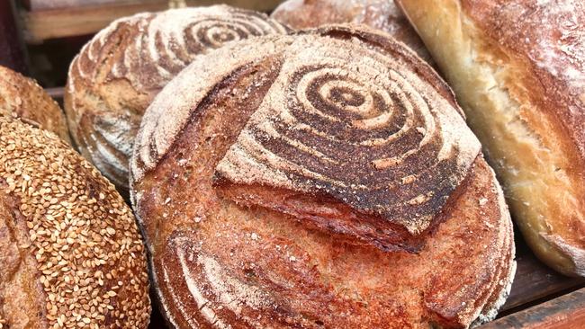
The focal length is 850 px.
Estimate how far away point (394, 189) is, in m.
0.600
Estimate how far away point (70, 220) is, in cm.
58.2
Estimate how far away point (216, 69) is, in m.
0.670
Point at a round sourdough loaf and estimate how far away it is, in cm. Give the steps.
Pixel: (142, 74)
Endpoints: (72, 133), (225, 5)
Size in the image = √((225 - 72)² + (133 - 5)²) = 199 px
Physical size ≈ 18.0 cm
Distance from the camera = focal length × physical size / size in the image = 850 × 18.0 / 199 = 76.9 cm
